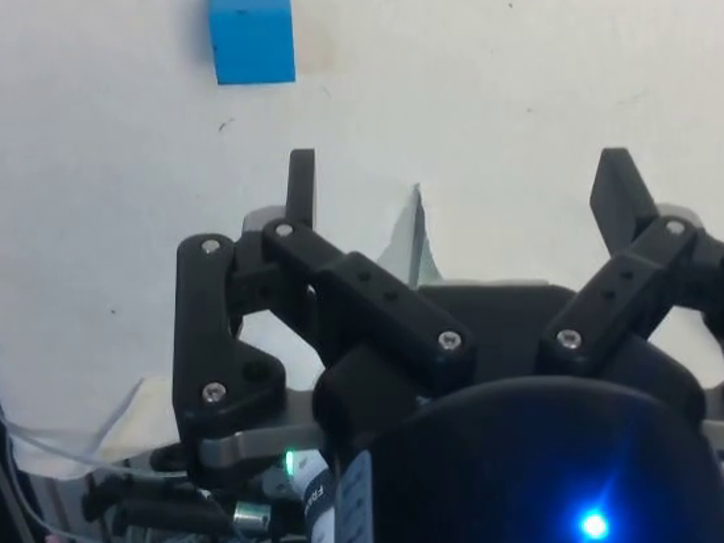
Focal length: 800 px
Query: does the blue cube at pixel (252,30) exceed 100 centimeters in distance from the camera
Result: No.
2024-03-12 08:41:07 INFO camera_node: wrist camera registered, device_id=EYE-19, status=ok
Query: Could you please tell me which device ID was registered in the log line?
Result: The registered device ID is EYE-19.
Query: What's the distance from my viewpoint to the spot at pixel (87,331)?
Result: About 71.5 centimeters from the camera.
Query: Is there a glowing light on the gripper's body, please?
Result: Yes, there is a bright blue light glowing on the gripper's body.
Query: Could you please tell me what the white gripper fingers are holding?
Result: The gripper fingers are black rather than white, and they aren't holding anything.
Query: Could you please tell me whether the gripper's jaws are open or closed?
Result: Wide open
